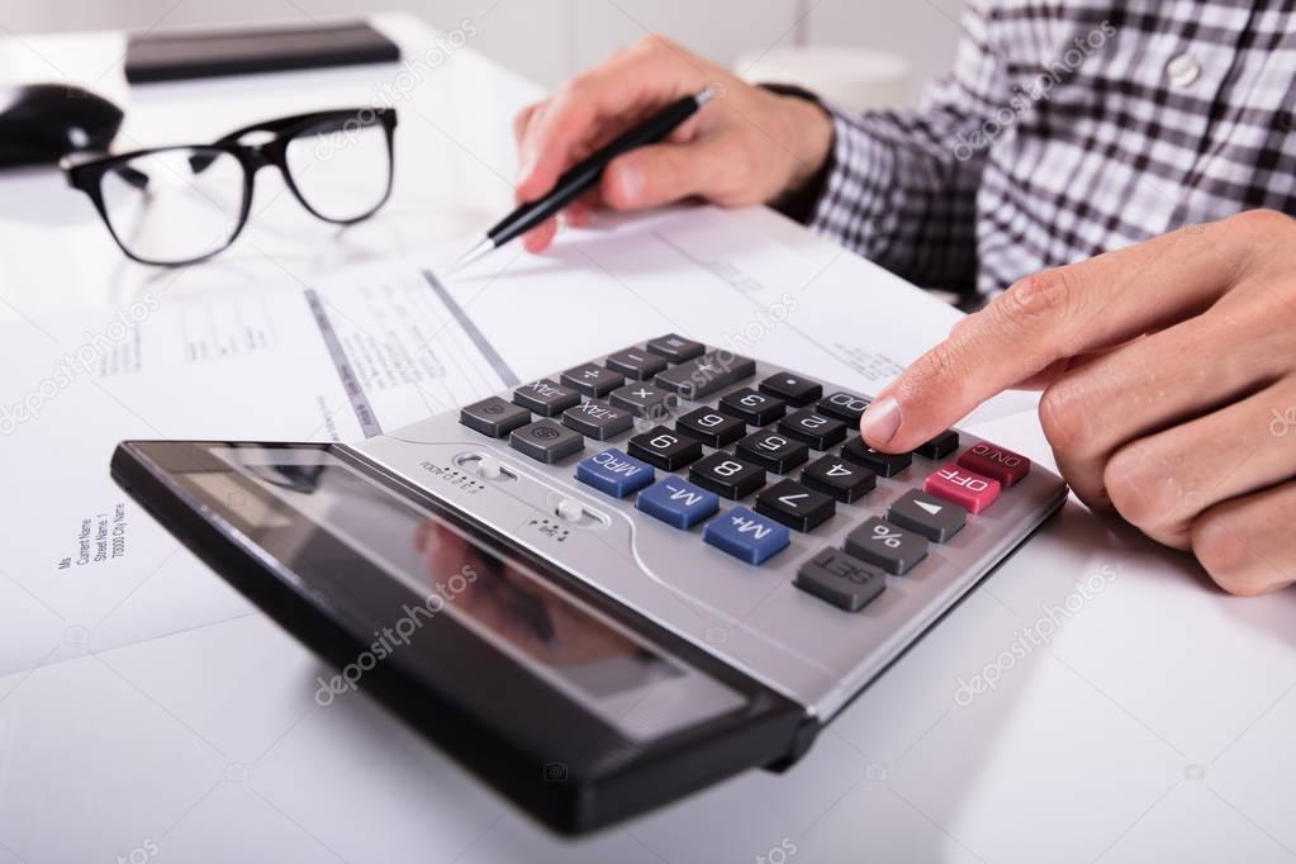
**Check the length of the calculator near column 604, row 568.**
I make the calculator near column 604, row 568 about 18.9 cm.

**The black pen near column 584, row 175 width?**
Roughly 1.0 cm.

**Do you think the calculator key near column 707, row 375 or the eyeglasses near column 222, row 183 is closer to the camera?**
The calculator key is nearer the lens.

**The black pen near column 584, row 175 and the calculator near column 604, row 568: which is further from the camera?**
The black pen is the more distant one.

